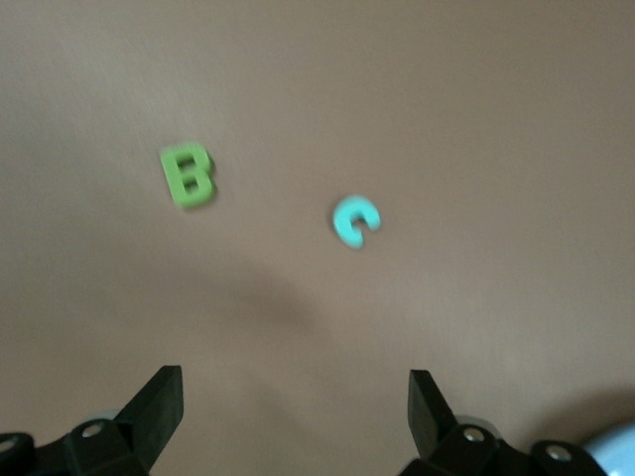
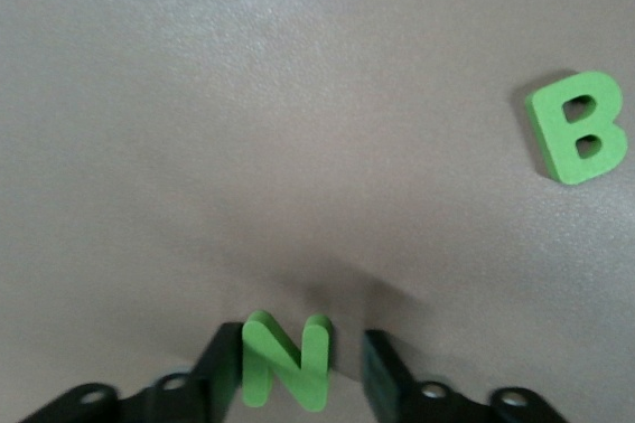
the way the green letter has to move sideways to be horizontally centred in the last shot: left.
